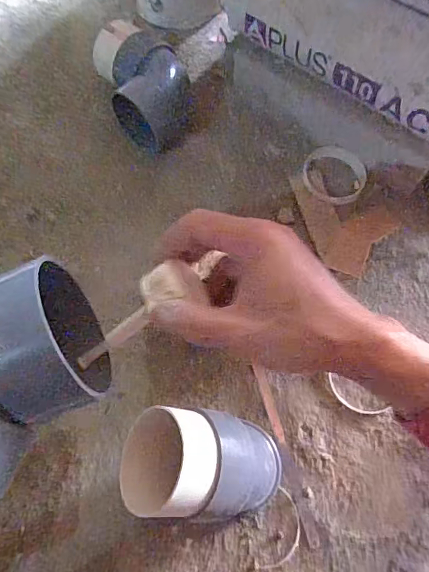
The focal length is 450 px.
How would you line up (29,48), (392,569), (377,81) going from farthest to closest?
(29,48), (377,81), (392,569)

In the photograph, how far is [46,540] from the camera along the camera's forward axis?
0.48 metres

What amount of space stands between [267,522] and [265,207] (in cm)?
40.3

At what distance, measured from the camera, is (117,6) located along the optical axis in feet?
2.87

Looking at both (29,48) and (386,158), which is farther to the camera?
(29,48)

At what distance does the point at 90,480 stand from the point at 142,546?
9.0 cm

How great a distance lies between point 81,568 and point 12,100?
71.4 centimetres

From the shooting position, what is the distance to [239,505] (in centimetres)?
39.3

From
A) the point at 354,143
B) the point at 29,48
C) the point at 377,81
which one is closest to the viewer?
the point at 377,81

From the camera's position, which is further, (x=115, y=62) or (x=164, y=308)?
(x=115, y=62)

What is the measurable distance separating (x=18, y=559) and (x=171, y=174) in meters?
0.52

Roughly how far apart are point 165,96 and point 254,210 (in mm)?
217

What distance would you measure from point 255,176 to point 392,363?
49.6 centimetres

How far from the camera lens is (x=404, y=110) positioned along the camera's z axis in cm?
58.0

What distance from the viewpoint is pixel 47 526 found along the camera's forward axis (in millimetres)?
489

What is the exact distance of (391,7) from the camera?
0.53m

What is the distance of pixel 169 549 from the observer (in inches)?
18.75

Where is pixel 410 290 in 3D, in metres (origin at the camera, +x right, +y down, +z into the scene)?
(0.264, 0.006, 0.606)

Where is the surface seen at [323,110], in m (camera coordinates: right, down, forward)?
(0.157, -0.251, 0.644)

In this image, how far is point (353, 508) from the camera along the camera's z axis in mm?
491

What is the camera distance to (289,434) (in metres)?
0.52

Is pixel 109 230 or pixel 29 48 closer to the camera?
pixel 109 230

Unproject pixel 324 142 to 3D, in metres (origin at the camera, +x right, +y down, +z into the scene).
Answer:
(0.162, -0.211, 0.662)
